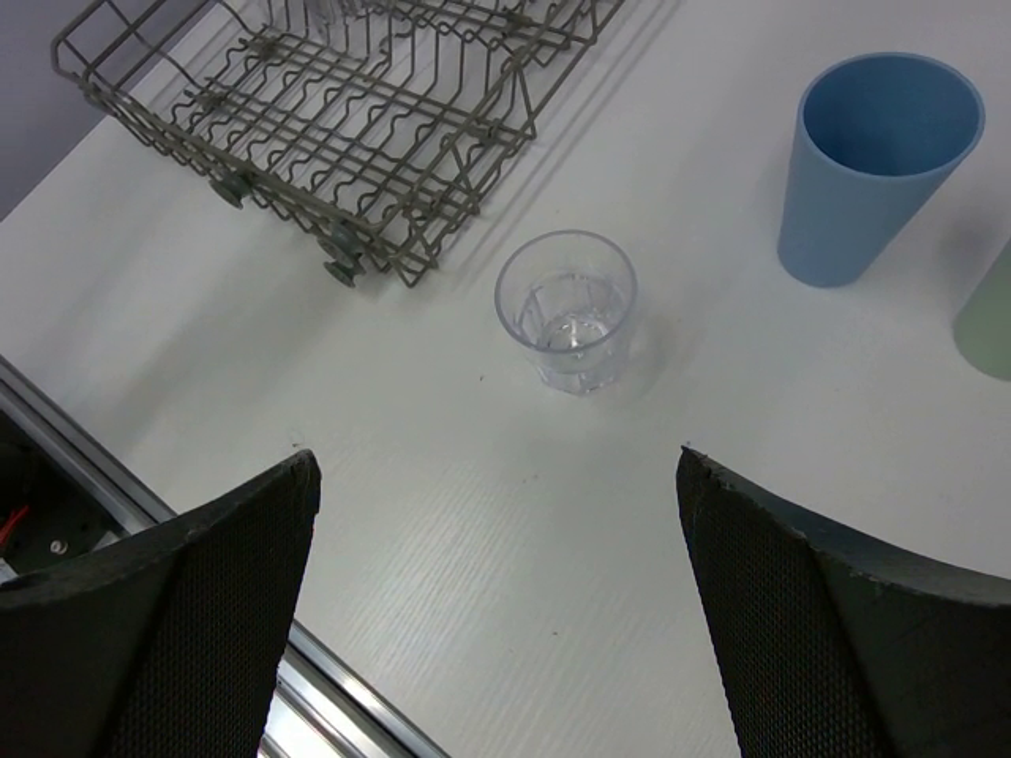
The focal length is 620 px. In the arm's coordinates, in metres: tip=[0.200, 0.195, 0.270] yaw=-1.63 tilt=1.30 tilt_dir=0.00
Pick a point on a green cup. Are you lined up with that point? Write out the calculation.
Green cup: pixel (984, 319)
Spot straight below the gripper: (585, 582)
Offset right in the picture ~ 0.241 m
Offset up in the picture ~ 0.130 m
Picture right, in the arm's axes = (cos(yaw), sin(yaw)) = (cos(-1.63), sin(-1.63)) = (-0.059, -0.998)
Picture up, in the arm's axes = (-sin(yaw), cos(yaw)) = (0.998, -0.059)
Move = offset right * picture right + offset up * picture up = 0.241 * (-0.059, -0.998) + 0.130 * (0.998, -0.059) = (0.116, -0.248) m
Goal = tip + move = (0.200, 0.195) + (0.116, -0.248) = (0.316, -0.053) m
Length of the move = sqrt(0.116**2 + (-0.248)**2) = 0.274 m
Lined up (within 0.02 m)? 0.274 >= 0.02, so no
